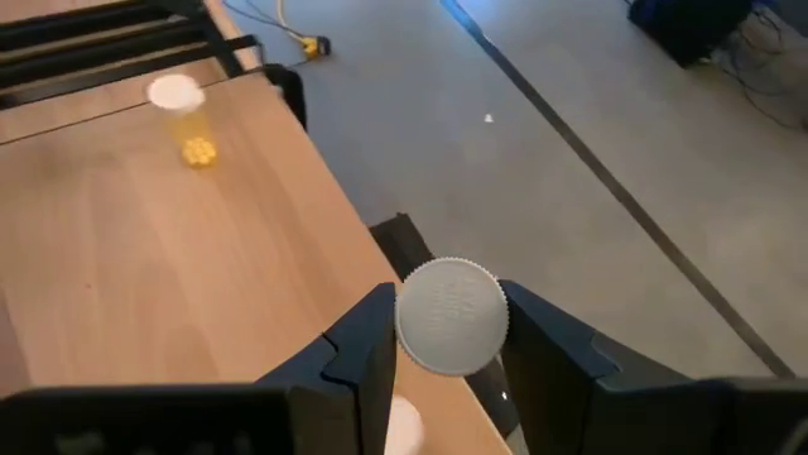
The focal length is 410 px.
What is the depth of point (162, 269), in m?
0.24
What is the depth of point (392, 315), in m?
0.09
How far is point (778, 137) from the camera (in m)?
2.10
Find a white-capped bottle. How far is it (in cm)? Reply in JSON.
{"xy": [453, 317], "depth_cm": 9.2}
